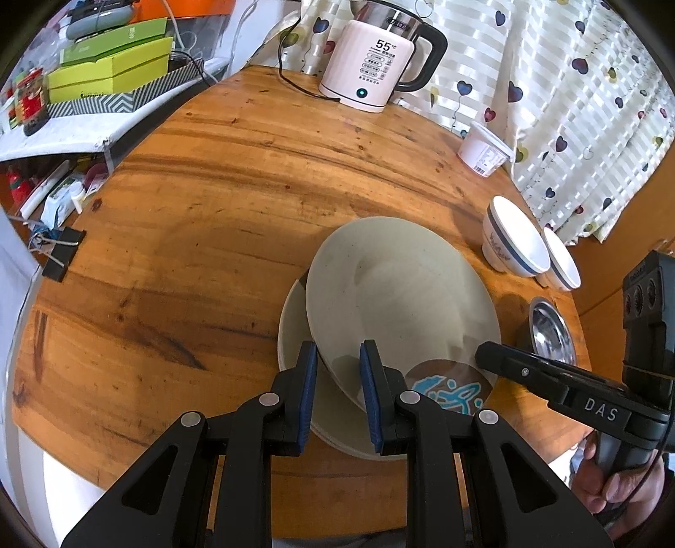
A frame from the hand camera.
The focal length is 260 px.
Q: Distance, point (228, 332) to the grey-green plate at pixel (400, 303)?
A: Around 11.5 centimetres.
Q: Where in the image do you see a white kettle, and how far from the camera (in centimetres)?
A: (375, 63), 33.3 centimetres
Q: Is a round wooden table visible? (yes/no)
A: yes
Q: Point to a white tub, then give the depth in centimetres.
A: (483, 149), 40.5 centimetres
